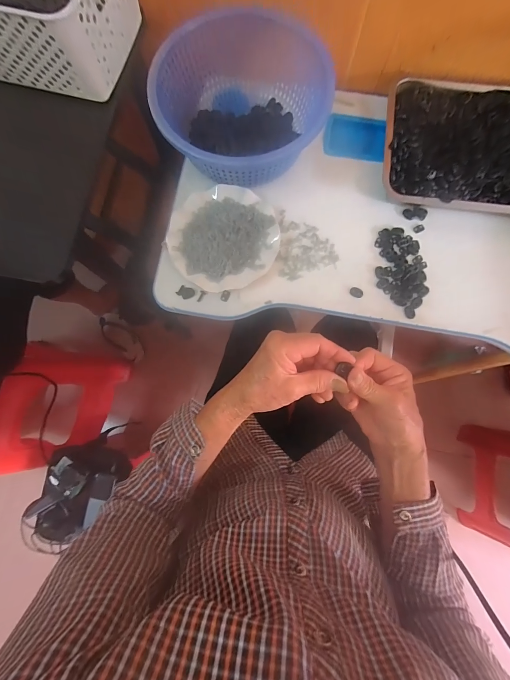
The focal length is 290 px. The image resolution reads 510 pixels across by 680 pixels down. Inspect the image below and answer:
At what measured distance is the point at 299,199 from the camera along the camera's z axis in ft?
1.701

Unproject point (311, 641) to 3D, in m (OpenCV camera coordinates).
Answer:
(0.038, 0.201, 0.193)

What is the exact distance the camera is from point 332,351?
0.973ft

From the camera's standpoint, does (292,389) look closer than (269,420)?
Yes

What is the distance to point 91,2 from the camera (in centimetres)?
35.5

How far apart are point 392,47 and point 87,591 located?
82.0 centimetres

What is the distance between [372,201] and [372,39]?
25.4 cm

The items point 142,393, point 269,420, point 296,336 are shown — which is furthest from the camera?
point 142,393

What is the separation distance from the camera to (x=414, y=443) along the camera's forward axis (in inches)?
12.43

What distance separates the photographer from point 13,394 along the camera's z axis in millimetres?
653

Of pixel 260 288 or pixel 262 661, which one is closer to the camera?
pixel 262 661

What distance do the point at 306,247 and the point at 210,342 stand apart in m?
0.599

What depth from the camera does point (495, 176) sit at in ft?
1.567

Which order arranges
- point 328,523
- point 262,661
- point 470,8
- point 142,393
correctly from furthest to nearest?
1. point 142,393
2. point 470,8
3. point 328,523
4. point 262,661

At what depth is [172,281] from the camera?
49.1 centimetres

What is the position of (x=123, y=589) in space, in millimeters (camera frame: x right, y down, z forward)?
(-107, 202, 235)

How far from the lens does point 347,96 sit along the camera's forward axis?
534mm

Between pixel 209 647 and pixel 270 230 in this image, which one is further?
pixel 270 230

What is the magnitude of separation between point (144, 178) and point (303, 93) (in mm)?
372

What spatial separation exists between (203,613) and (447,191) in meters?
0.605

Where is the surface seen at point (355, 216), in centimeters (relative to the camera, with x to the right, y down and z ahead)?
(17.6, -21.7, 51.0)

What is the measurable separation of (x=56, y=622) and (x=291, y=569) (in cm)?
19.4

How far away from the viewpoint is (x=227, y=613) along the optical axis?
19.4 centimetres
